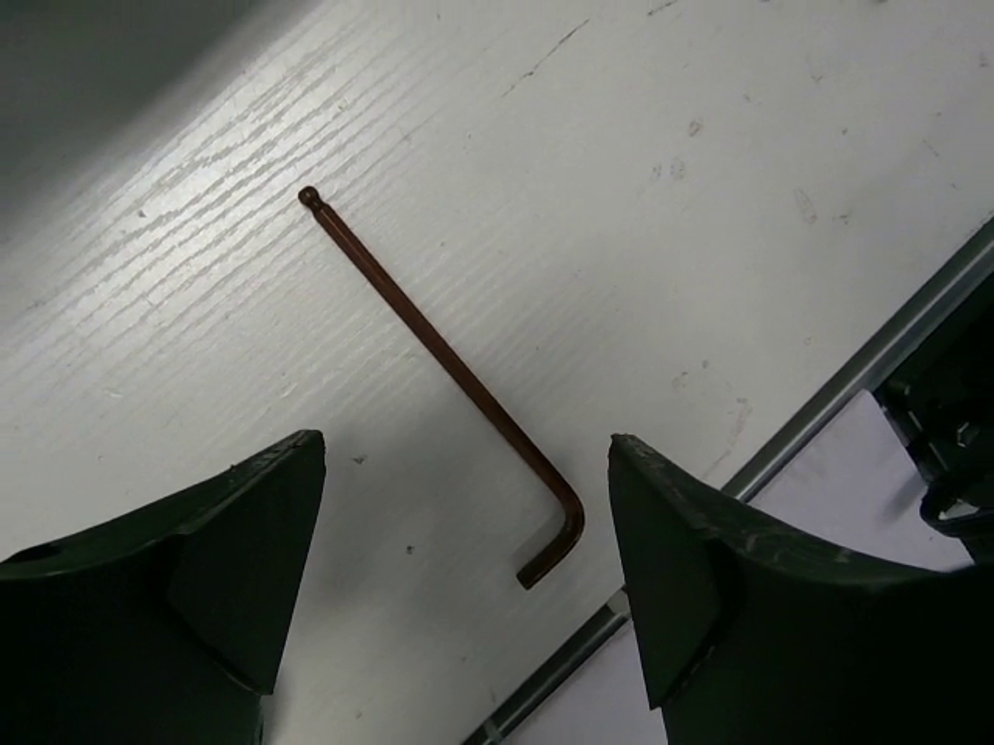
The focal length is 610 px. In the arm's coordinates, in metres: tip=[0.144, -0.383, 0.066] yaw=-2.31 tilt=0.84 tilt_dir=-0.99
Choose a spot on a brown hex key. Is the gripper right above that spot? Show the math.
Brown hex key: at (326, 216)
Spot straight below the gripper: (429, 419)
Gap right in the picture ≈ -0.031 m
Gap up in the picture ≈ 0.062 m
Picture right, in the arm's axes = (cos(yaw), sin(yaw)) = (cos(-2.31), sin(-2.31)) = (-0.674, -0.739)
Picture up, in the arm's axes = (-sin(yaw), cos(yaw)) = (0.739, -0.674)
Move = gap right × picture right + gap up × picture up = -0.031 × (-0.674, -0.739) + 0.062 × (0.739, -0.674) = (0.067, -0.019) m
Goal = tip + move = (0.144, -0.383) + (0.067, -0.019) = (0.211, -0.402) m
Distance to move = √(0.067² + (-0.019)²) = 0.070 m
Lined up (within 0.02 m)? 0.070 ≥ 0.02, so no
